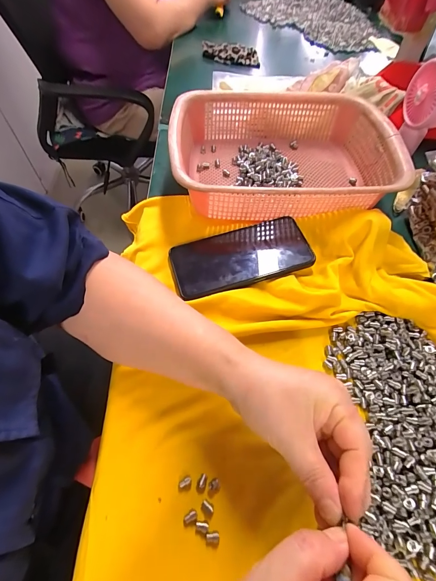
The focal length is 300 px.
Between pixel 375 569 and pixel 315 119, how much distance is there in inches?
20.56

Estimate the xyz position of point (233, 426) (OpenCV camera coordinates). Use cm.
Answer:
(1.4, 12.3, 27.0)

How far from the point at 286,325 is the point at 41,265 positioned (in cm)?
23.1

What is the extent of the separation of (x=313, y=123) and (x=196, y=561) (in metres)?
0.556

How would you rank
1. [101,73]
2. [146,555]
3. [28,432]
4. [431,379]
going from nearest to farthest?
1. [28,432]
2. [146,555]
3. [431,379]
4. [101,73]

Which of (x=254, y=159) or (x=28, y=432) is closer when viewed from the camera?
(x=28, y=432)

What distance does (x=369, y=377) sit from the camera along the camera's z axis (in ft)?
0.969

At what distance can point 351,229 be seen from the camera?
0.344 metres

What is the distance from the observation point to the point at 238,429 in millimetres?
269

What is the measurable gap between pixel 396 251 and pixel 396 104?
10.34 inches

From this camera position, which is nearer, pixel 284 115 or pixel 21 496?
pixel 21 496

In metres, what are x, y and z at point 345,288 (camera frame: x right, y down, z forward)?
(0.150, -0.003, 0.352)

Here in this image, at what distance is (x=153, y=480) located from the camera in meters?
0.246

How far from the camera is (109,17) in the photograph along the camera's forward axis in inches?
29.98

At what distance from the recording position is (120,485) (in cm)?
24.2

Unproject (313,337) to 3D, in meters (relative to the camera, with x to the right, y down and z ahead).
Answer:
(0.105, 0.052, 0.326)

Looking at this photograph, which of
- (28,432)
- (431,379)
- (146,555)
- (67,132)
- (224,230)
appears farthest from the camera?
(67,132)

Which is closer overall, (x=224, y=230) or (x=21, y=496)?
(x=21, y=496)

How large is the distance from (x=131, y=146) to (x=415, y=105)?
34.90 inches

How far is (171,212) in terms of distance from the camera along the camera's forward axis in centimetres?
40.0

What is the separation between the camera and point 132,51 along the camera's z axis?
2.767 ft

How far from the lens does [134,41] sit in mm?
793

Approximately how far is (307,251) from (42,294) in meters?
0.271
